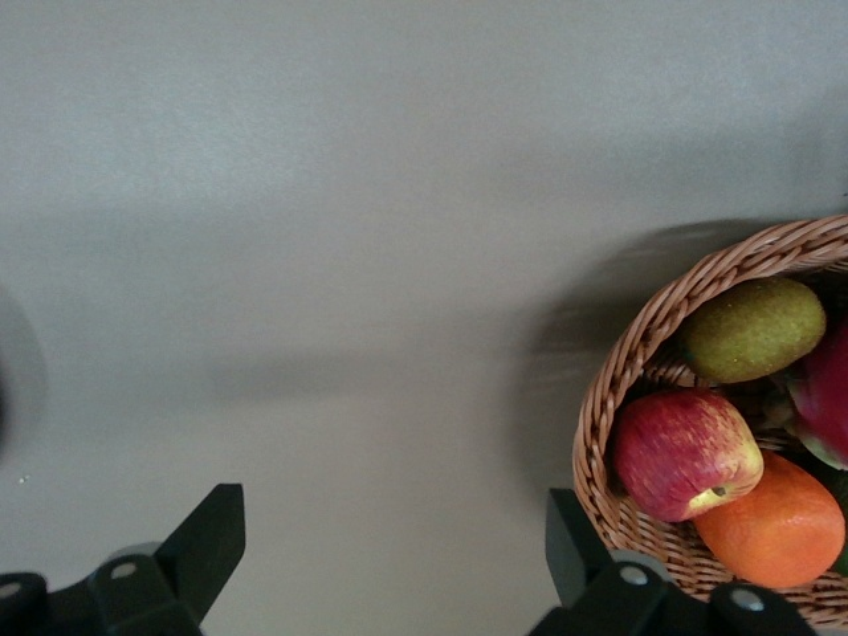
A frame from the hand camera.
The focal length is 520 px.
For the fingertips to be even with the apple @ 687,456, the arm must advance 9 cm.
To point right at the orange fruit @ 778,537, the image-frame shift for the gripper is down.
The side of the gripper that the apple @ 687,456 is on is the right.
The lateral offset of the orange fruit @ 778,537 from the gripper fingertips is 20 cm right.
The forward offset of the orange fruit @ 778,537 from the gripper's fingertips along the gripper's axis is 10 cm.
